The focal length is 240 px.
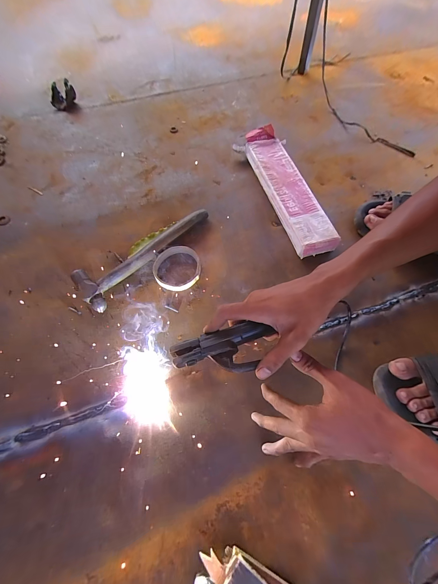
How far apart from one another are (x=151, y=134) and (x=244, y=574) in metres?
0.83

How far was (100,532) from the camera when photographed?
299 mm

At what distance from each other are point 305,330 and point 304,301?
32mm

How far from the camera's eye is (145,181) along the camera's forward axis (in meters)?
0.56

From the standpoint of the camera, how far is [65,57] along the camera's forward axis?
775mm

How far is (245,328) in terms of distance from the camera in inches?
12.36

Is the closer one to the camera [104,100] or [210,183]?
[210,183]

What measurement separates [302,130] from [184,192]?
38.5 centimetres

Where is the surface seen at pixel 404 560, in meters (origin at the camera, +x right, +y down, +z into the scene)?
(0.227, 0.329, 0.299)

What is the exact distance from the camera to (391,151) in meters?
0.63

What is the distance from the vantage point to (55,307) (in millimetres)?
439

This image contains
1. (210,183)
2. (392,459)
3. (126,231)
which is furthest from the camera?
(210,183)

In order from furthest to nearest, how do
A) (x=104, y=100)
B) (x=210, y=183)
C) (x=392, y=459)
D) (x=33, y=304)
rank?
1. (x=104, y=100)
2. (x=210, y=183)
3. (x=33, y=304)
4. (x=392, y=459)

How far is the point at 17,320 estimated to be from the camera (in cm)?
42.5

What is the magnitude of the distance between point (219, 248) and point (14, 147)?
584mm

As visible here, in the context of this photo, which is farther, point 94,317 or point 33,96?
point 33,96

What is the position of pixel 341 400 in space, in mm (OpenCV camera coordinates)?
(128, 114, 256)

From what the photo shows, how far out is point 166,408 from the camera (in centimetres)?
36.6

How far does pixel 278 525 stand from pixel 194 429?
0.506ft

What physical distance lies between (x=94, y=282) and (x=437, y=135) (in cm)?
92.9

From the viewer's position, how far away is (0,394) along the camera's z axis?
0.37 metres

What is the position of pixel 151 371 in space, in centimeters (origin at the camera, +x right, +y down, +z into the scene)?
(-10.6, 12.5, 38.3)

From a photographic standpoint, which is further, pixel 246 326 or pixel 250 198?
pixel 250 198
